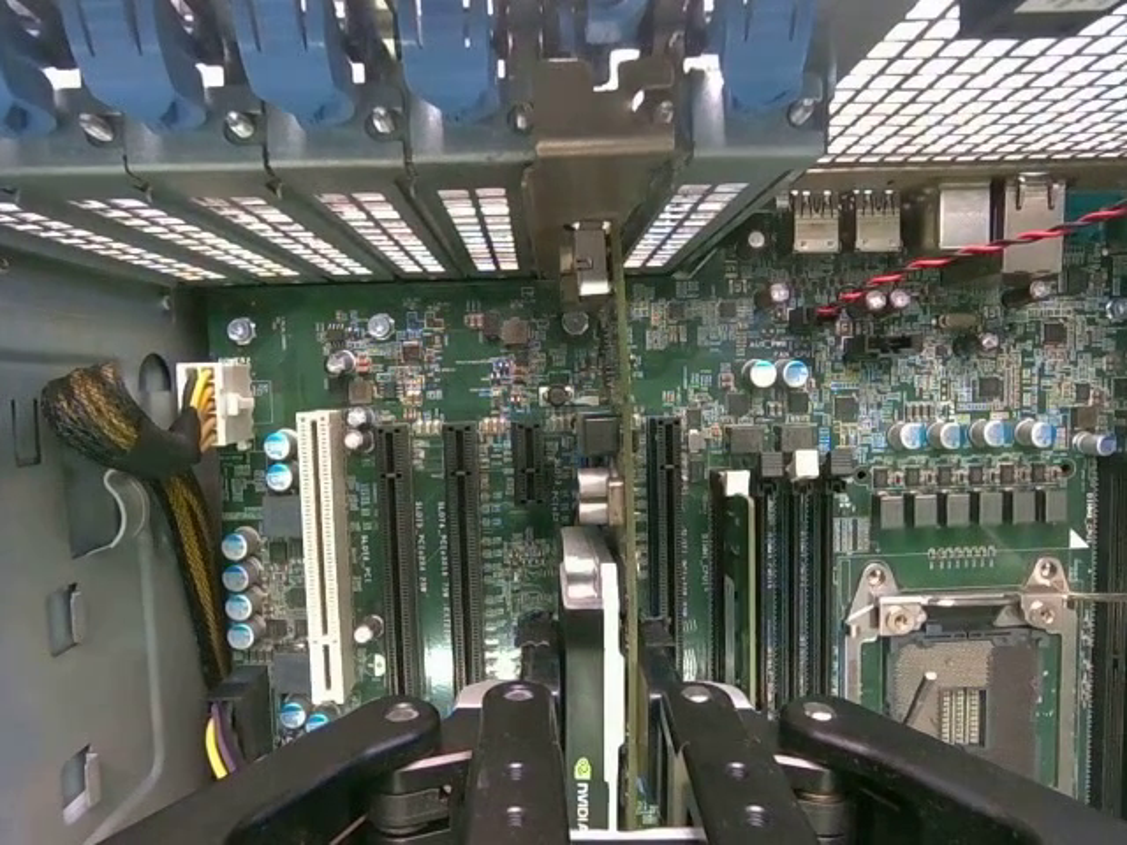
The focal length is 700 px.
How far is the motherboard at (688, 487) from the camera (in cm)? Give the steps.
True size: about 27.4 cm
Endpoints: (220, 458), (1095, 513)
Apparent size = sqrt((1095 - 220)^2 + (513 - 458)^2) = 877 px
Depth = focal length * true size / apparent size = 700 * 27.4 / 877 = 21.9 cm
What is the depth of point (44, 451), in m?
0.15
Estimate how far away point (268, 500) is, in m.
0.20
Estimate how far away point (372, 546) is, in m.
0.21
